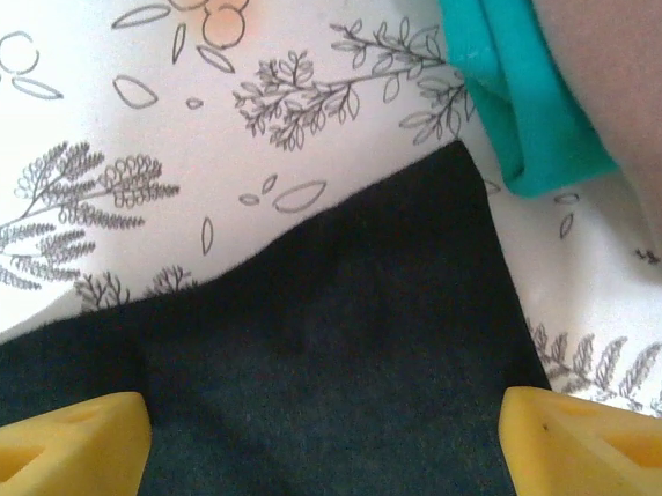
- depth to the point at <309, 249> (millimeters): 93
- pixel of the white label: not in this picture
